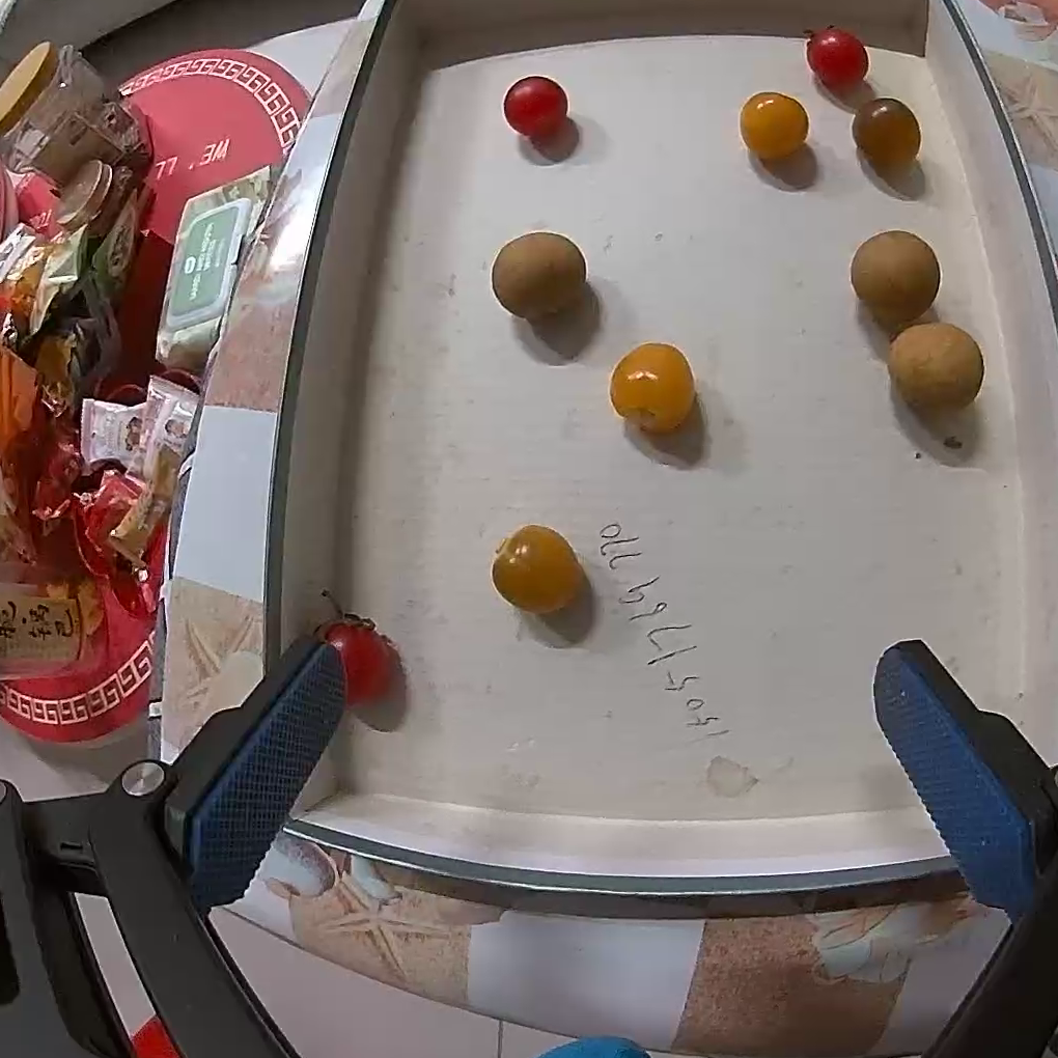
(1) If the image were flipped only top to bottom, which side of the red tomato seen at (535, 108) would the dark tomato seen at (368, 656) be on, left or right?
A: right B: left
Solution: B
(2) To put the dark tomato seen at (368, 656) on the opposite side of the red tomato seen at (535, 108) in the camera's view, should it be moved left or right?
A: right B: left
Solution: A
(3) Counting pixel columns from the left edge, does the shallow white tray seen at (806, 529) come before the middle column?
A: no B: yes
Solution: A
